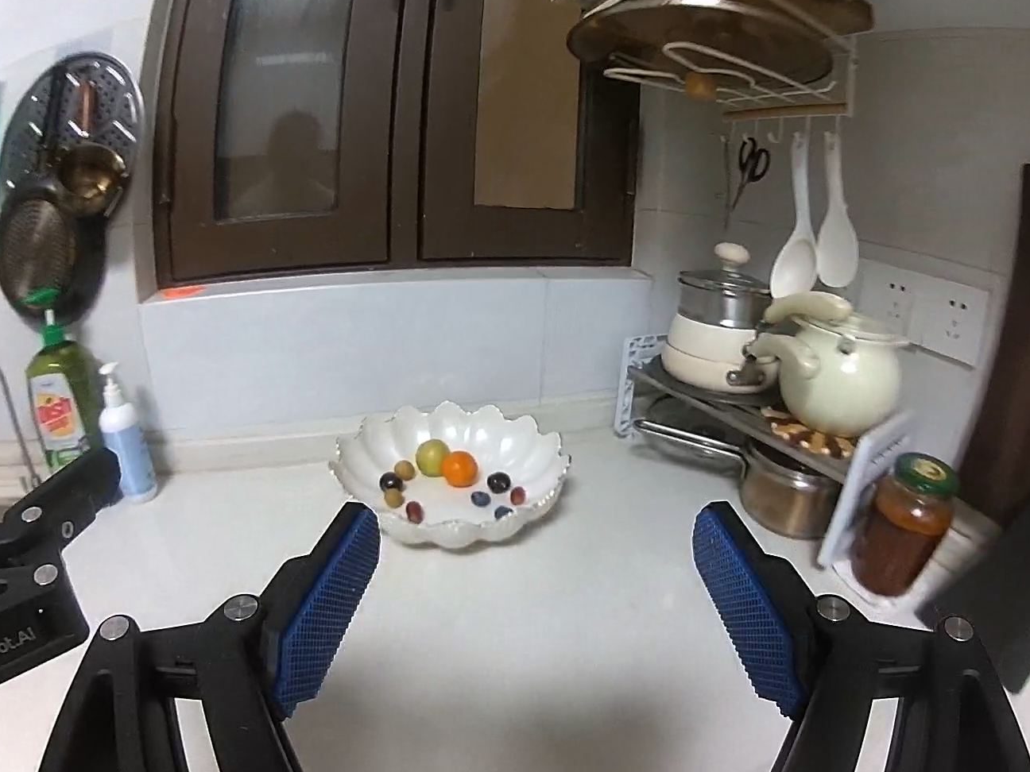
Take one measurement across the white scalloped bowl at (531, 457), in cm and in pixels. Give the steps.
Real size ≈ 27.4 cm
Edge pixels: (330, 466), (562, 484)
Apparent size = sqrt((562 - 330)^2 + (484 - 466)^2) = 233 px
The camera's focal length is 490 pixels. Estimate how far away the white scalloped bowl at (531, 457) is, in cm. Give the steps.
Distance from the camera = focal length * real size / apparent size = 490 * 27.4 / 233 = 57.6 cm
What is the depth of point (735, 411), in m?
0.577
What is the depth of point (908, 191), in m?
0.459
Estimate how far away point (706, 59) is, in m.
0.421
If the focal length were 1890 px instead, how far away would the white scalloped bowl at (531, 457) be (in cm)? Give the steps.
Distance from the camera = focal length * real size / apparent size = 1890 * 27.4 / 233 = 222.3 cm
